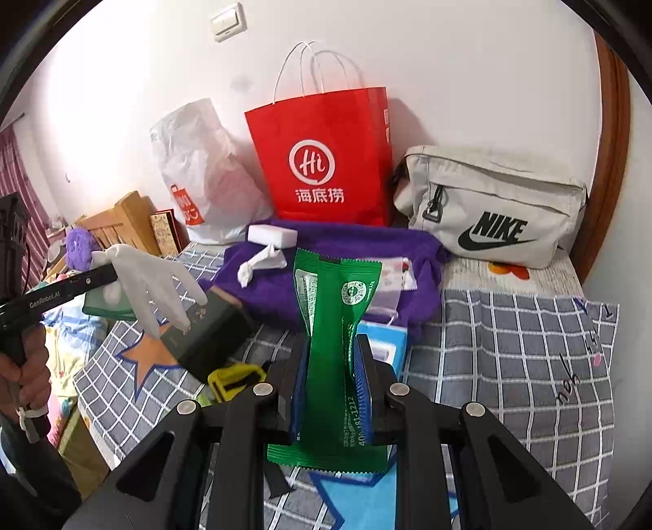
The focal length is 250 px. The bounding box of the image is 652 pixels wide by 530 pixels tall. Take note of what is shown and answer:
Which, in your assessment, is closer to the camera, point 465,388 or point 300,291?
point 300,291

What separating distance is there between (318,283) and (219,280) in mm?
319

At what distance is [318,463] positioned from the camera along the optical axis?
0.278 feet

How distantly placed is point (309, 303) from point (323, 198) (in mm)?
349

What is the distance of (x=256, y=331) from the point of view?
0.35 m

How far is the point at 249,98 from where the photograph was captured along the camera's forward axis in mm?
440

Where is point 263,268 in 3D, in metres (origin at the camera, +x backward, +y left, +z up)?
(-0.432, 0.120, 0.016)

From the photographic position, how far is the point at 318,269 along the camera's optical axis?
144 millimetres

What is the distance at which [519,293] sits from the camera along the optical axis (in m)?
0.32

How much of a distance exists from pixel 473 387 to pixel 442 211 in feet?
0.88

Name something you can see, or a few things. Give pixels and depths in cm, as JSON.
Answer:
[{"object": "checked bedspread", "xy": [509, 347], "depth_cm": 26.2}, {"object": "green packet", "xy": [338, 326], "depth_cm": 12.3}]

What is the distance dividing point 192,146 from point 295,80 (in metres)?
0.24

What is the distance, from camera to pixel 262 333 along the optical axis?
1.142ft

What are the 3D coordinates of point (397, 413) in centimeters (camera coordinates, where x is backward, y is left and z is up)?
(-7.1, -2.1, -4.4)

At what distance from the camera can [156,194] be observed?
2.506 ft

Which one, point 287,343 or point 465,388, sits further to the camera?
point 287,343

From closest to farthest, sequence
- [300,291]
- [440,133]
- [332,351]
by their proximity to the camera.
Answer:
[332,351], [300,291], [440,133]

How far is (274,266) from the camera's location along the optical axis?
1.349 ft
